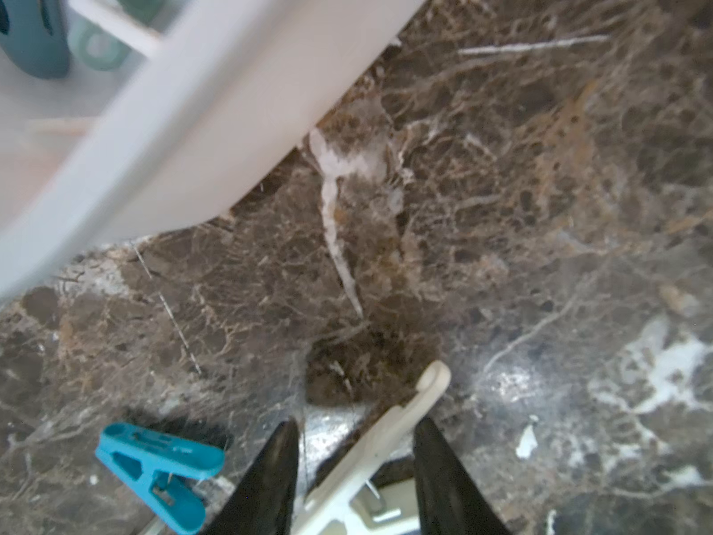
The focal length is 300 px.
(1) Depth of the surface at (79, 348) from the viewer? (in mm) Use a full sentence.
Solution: Looking through the camera, the surface at (79, 348) is about 117 mm away.
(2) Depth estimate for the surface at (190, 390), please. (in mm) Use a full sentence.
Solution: The image puts the surface at (190, 390) at a depth of 114 mm.
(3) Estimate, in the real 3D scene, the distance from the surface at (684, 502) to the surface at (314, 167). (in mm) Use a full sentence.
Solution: distance from the surface at (684, 502) to the surface at (314, 167) is roughly 156 mm
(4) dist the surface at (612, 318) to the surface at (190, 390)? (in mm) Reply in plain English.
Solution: Straight-line distance, the surface at (612, 318) to the surface at (190, 390): 146 mm.
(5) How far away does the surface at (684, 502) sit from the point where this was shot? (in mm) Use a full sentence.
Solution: The distance from the camera to the surface at (684, 502) comes out to 98 mm.
